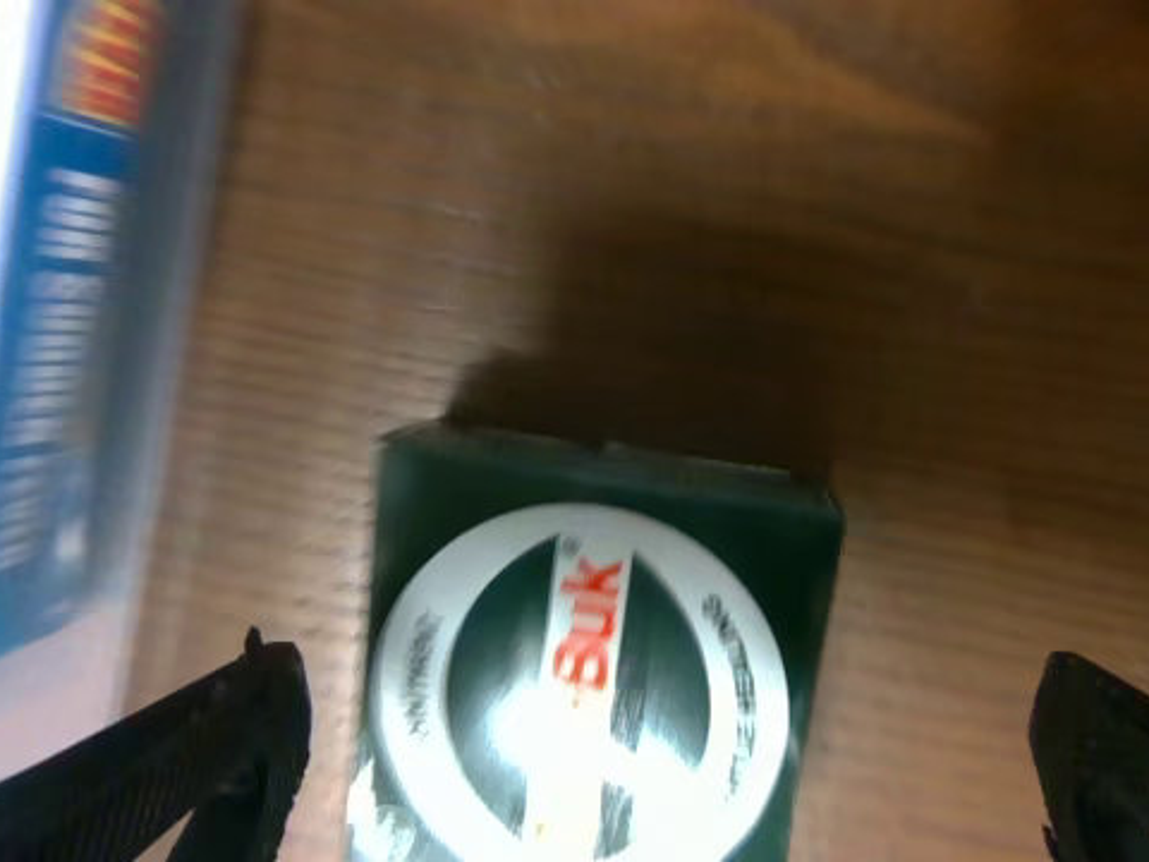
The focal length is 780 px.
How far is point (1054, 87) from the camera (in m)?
0.112
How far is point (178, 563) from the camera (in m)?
0.133
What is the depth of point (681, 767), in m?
0.104
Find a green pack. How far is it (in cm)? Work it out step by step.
Location: (604, 578)
Endpoints: (370, 639), (814, 679)
Span in the image = sqrt((814 - 370)**2 + (679 - 639)**2) = 446 px
Real span ~ 6.0 cm
Depth = focal length * real span / span in the image = 780 * 6.0 / 446 = 10.5 cm
